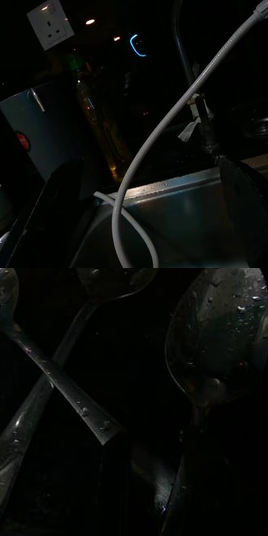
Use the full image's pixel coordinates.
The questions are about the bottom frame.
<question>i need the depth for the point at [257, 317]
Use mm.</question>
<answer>It's about 114 millimetres away.</answer>
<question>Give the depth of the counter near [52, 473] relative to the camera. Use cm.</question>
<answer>Estimated at 11.7 centimetres.</answer>
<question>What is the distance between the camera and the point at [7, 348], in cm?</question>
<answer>The camera is 12.6 centimetres from the point at [7, 348].</answer>
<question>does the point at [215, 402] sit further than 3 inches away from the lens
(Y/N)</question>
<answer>Y</answer>
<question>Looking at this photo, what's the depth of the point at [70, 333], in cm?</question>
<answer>Around 13.9 centimetres.</answer>
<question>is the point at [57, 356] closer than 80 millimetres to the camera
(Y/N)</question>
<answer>N</answer>
